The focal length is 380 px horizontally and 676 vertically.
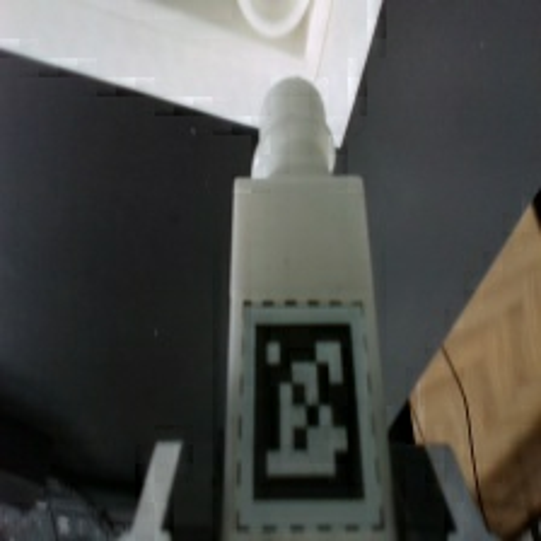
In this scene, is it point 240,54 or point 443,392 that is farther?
point 443,392

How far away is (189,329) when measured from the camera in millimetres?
319

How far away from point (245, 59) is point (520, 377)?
2.028 metres

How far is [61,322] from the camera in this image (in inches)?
12.28

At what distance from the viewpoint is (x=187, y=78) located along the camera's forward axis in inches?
6.92

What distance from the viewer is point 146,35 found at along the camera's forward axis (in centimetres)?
16.7

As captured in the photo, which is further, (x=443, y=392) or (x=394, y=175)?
(x=443, y=392)

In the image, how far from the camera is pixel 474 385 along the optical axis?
5.913 feet

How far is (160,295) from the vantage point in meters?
0.298

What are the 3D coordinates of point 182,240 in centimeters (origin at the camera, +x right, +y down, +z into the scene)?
(-6.5, -1.0, 27.0)

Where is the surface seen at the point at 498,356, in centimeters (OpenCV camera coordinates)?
(99.6, 22.5, 170.1)

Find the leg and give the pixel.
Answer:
(300, 339)

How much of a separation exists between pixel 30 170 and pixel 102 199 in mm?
42

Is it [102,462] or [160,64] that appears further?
[102,462]

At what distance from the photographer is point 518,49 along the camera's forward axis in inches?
8.09

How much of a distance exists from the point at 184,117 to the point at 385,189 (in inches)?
5.10

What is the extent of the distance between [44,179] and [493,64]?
0.883 feet

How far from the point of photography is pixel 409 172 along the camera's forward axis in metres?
0.244
